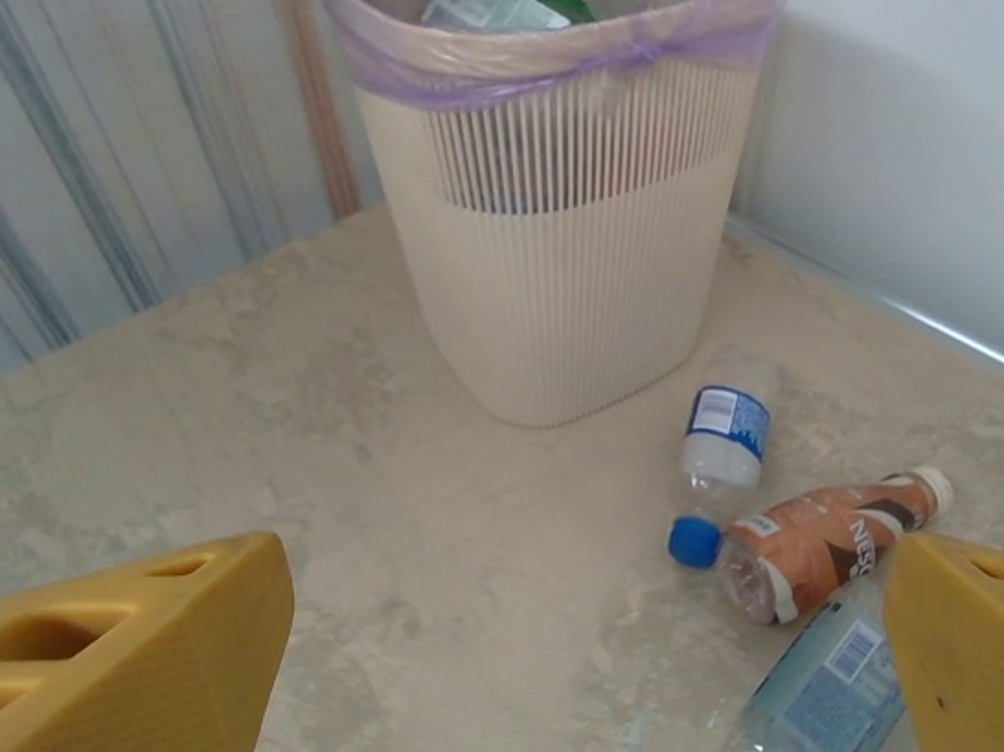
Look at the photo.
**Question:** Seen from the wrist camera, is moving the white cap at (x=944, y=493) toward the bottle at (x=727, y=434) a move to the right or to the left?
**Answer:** Left

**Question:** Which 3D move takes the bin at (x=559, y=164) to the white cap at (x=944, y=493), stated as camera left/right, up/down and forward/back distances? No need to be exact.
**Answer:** Right 24 cm, down 20 cm and forward 7 cm

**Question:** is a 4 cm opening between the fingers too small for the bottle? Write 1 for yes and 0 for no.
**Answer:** 1

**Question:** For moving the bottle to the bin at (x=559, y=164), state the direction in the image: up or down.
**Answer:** Up

